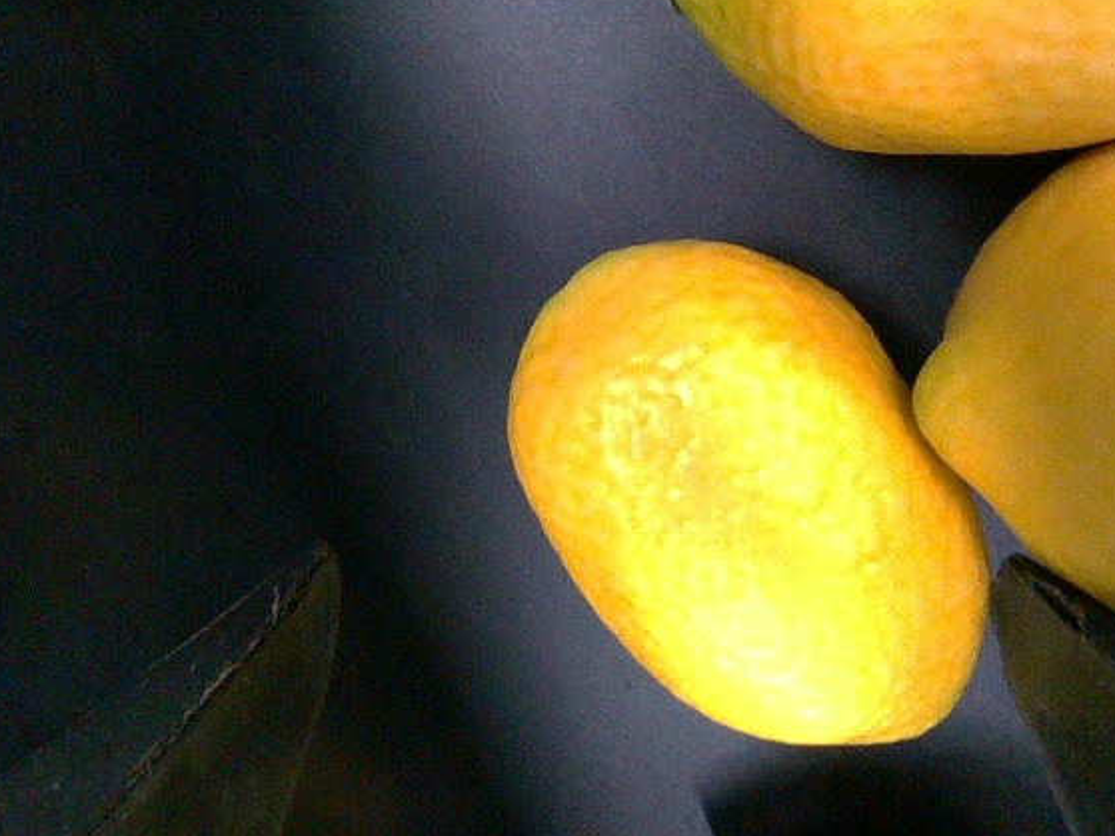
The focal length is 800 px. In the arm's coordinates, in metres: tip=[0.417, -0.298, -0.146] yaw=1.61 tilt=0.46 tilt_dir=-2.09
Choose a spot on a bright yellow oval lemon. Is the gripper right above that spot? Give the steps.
Bright yellow oval lemon: pixel (750, 491)
Where the gripper would land: (664, 575)
Offset right in the image ≈ 0.010 m
Offset up in the image ≈ 0.013 m
Image right, in the arm's axes = (cos(yaw), sin(yaw)) = (cos(1.61), sin(1.61)) = (-0.039, 0.999)
Image up, in the arm's axes = (-sin(yaw), cos(yaw)) = (-0.999, -0.039)
Move = offset right * image right + offset up * image up = 0.010 * (-0.039, 0.999) + 0.013 * (-0.999, -0.039) = (-0.013, 0.009) m
Target = tip + move = (0.417, -0.298) + (-0.013, 0.009) = (0.404, -0.289) m
Distance to move = sqrt((-0.013)^2 + 0.009^2) = 0.016 m
Lined up (within 0.02 m)? 0.016 < 0.02, so yes
